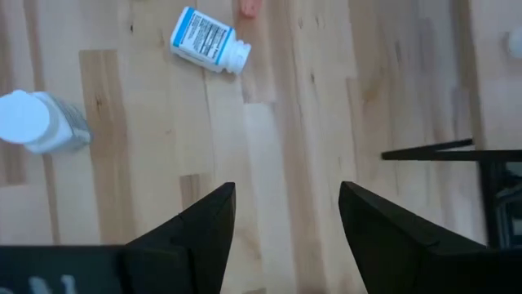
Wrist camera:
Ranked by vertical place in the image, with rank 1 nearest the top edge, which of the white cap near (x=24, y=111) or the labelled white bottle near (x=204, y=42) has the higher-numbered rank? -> the white cap
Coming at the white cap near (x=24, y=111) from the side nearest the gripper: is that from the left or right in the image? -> right
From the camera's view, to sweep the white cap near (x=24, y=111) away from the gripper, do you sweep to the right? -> no
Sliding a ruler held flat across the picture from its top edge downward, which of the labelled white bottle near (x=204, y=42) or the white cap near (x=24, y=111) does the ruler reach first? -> the labelled white bottle
